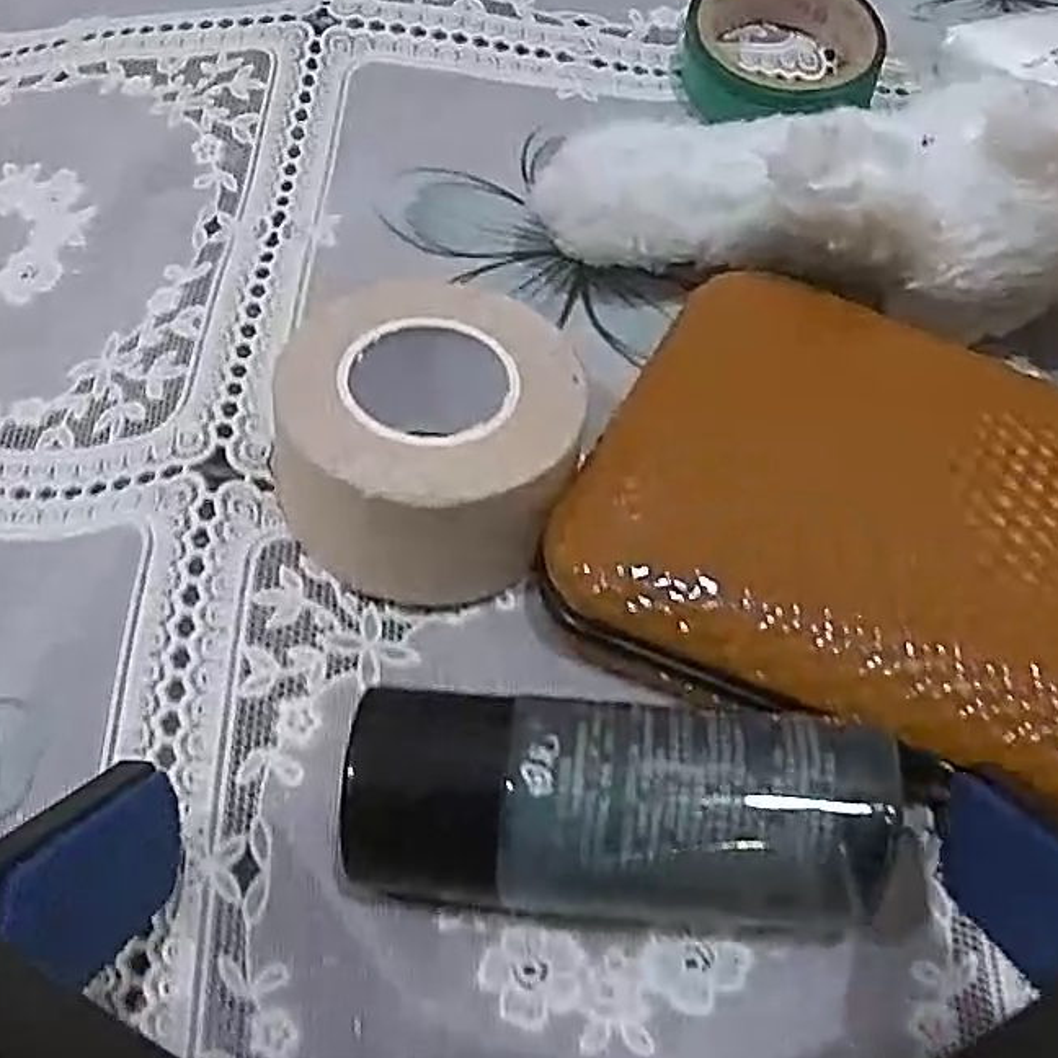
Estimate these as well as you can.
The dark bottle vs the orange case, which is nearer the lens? The dark bottle
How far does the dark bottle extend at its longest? 2.7 inches
